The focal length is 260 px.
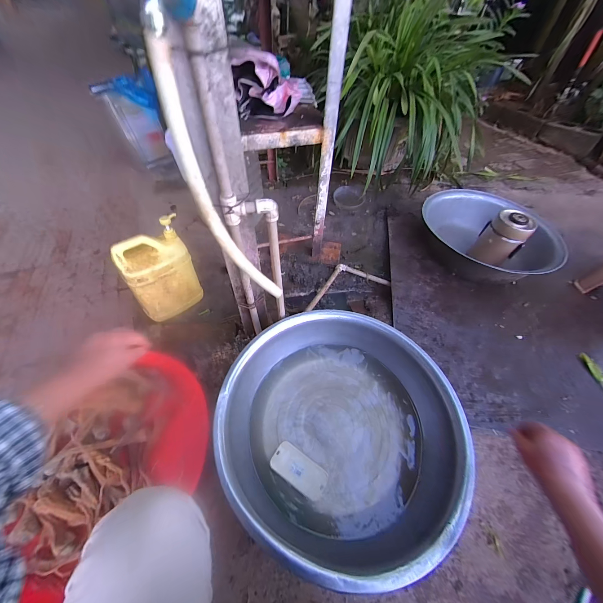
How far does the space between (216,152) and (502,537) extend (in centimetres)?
94.9

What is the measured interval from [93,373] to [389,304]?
0.93 m

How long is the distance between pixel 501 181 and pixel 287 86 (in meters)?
1.81

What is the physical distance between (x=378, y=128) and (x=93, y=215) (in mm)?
1440

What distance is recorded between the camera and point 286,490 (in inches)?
22.91

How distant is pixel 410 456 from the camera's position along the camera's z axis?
0.64 meters

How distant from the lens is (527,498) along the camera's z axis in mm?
595

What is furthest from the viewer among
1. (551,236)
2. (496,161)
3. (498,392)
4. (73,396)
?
(496,161)

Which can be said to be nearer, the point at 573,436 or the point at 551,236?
the point at 573,436

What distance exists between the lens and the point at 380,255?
4.066 feet

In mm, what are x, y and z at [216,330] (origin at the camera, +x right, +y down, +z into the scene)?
(-291, 99, 873)

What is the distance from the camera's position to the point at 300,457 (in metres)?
0.62

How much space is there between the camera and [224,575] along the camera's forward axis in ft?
1.67

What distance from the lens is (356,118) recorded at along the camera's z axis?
118.6cm

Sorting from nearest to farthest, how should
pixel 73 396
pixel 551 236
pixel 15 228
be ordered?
pixel 73 396 < pixel 551 236 < pixel 15 228

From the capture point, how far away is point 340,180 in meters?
1.56

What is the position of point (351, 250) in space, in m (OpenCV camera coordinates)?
(0.245, -0.249, 1.261)

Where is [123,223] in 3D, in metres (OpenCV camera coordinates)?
(-0.857, -0.376, 1.234)

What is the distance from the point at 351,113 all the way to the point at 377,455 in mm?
1389

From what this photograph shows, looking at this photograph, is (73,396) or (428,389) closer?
(73,396)

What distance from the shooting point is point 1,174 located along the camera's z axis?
1585mm

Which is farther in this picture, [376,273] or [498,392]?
[376,273]

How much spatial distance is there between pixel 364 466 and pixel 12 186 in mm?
2303
